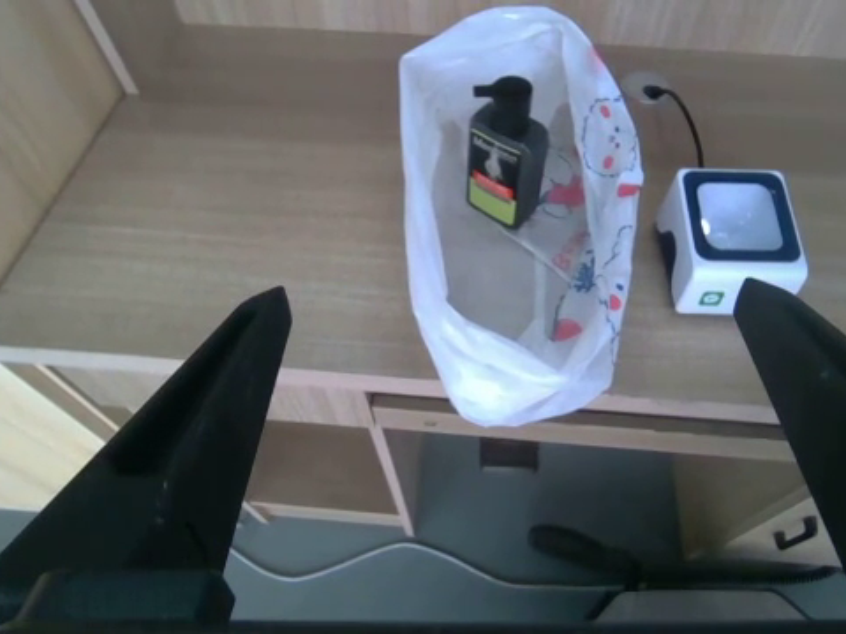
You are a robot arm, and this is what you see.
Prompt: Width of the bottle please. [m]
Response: It measures about 0.062 metres.

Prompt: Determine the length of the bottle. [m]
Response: 0.127 metres, roughly.

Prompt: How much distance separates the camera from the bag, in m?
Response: About 0.485 metres.

